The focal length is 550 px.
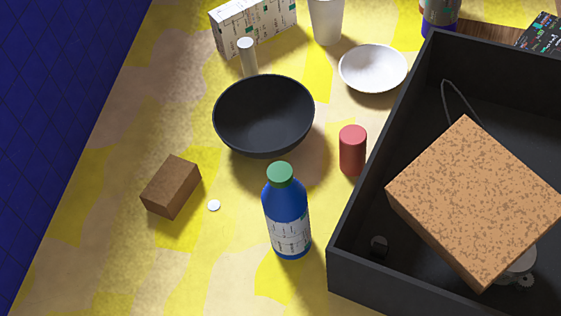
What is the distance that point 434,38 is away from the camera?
32.48 inches

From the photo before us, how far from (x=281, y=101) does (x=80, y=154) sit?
1.110ft

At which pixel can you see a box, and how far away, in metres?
(254,16), 0.958 metres

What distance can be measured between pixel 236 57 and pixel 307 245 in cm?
41.1

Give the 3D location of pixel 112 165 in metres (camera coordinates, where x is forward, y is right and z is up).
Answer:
(0.877, -0.267, -0.012)

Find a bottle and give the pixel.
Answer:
[286,212]

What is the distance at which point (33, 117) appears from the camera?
2.512ft

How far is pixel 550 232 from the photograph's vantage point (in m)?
0.73

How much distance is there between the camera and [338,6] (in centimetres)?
91.6

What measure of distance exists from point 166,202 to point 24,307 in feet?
0.77

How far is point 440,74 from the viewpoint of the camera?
87.5cm

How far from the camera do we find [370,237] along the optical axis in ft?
2.48

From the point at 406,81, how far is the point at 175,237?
39.4 cm

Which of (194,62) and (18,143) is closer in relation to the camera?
(18,143)

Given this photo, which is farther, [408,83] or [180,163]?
[180,163]

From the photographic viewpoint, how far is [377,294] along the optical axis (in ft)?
2.15

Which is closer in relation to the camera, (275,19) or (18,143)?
(18,143)

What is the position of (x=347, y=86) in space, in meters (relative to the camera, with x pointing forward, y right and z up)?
(0.928, 0.113, 0.121)

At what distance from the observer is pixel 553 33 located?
92.1 centimetres
